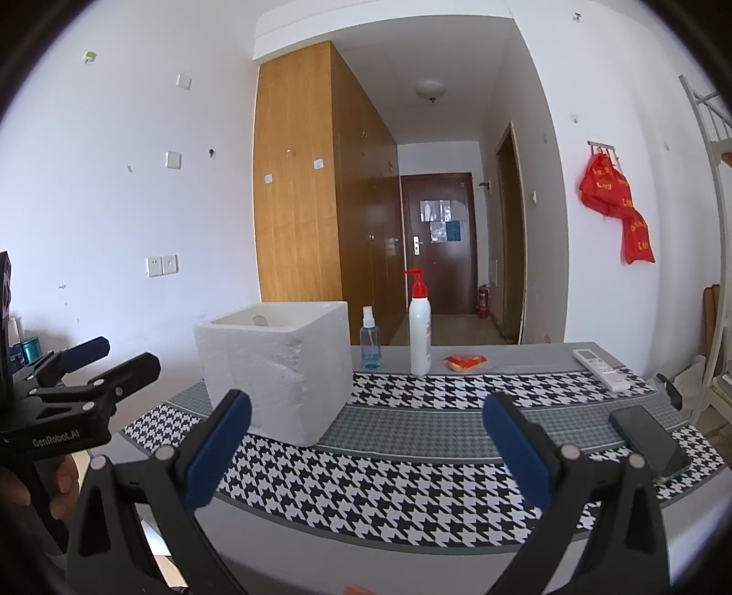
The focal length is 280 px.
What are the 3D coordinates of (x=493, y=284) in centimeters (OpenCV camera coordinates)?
(163.6, -34.3, 335.0)

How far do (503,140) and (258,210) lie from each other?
7.246ft

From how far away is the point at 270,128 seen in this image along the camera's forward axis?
150.9cm

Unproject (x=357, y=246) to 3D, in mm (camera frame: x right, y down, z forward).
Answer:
(-64, -446, 1891)

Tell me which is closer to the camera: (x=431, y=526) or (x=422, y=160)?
(x=431, y=526)

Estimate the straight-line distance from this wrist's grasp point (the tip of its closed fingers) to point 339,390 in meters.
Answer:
0.298

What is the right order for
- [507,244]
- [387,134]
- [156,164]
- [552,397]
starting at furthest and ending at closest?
[387,134] > [507,244] > [156,164] > [552,397]

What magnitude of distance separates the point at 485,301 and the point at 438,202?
153.7 centimetres

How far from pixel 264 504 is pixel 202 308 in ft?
4.356

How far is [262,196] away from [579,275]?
6.347 feet

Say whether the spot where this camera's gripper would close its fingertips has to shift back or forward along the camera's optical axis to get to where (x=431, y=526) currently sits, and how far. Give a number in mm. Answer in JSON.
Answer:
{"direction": "forward", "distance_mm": 68}

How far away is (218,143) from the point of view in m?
1.260

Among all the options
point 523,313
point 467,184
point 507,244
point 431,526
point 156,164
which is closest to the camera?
point 431,526

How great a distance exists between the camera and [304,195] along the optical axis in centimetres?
156.1

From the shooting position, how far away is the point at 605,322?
1131 mm

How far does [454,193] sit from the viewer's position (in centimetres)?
357.5

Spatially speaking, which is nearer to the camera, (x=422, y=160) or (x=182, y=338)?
(x=182, y=338)

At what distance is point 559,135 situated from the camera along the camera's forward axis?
993mm

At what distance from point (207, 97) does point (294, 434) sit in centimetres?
179.7

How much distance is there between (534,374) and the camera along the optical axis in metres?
0.463

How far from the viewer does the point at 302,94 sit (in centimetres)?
139.8

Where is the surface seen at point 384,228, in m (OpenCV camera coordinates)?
(0.187, -0.841, 2.747)

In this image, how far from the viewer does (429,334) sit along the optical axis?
1.677ft

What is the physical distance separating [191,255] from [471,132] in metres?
3.630

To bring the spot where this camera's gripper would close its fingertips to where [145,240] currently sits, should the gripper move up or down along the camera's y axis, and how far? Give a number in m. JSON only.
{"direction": "up", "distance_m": 0.352}

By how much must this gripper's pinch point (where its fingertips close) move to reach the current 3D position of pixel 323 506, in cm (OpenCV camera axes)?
(-4.4, 16.1, 10.2)

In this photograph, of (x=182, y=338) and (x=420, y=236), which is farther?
(x=420, y=236)
